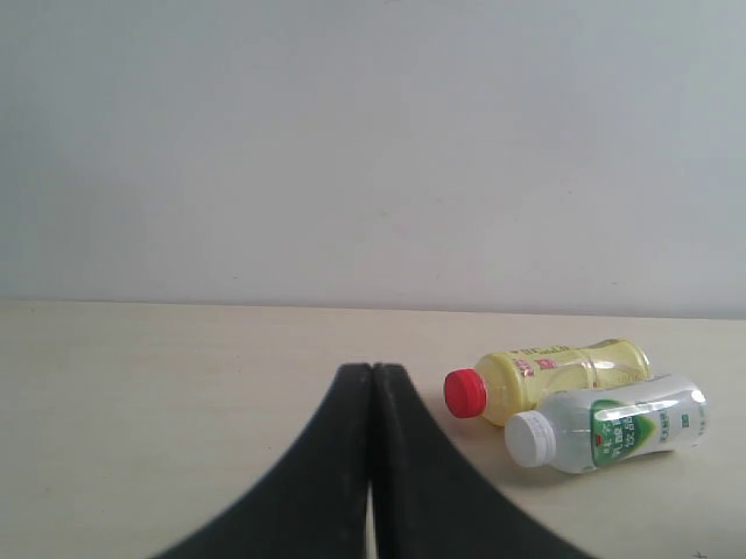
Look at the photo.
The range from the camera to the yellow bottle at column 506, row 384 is 19.2 inches.
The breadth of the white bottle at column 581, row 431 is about 2.2 inches.
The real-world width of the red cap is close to 1.5 inches.
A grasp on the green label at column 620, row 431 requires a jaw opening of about 1.6 inches.
